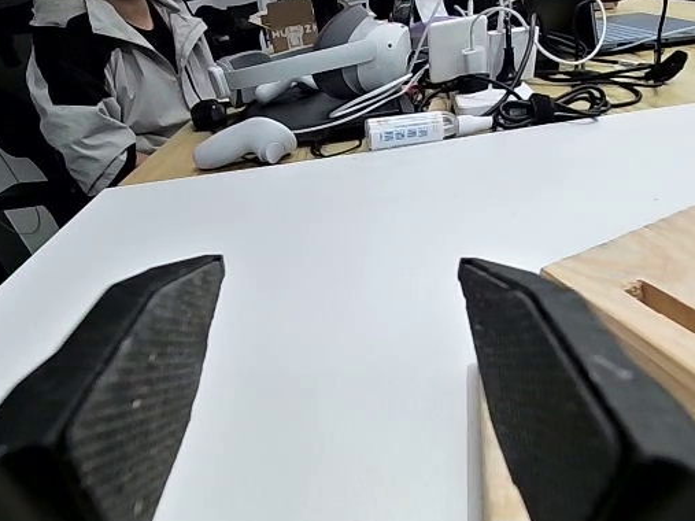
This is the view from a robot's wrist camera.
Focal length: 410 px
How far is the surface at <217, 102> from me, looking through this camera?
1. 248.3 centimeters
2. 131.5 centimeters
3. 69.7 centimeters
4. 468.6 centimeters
3

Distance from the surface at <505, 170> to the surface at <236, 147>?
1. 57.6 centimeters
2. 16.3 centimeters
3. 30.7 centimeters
3

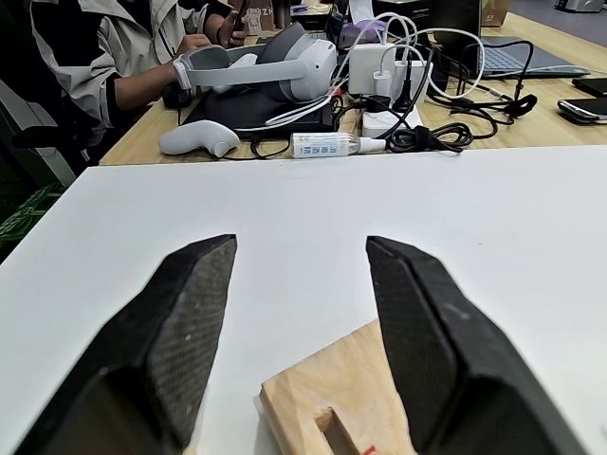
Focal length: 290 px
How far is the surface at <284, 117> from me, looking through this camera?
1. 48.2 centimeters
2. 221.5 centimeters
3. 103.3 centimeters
1

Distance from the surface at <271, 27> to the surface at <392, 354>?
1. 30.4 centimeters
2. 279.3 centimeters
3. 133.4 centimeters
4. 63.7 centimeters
3

